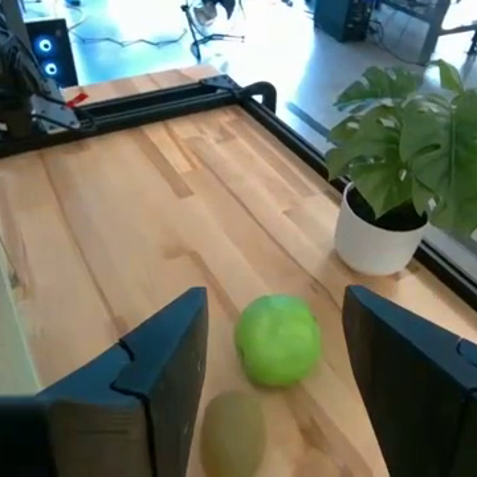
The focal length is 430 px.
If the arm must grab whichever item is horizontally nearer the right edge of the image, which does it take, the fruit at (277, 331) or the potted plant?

the potted plant

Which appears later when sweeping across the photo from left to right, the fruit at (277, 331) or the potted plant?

the potted plant

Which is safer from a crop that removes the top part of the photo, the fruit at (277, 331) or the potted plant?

the fruit

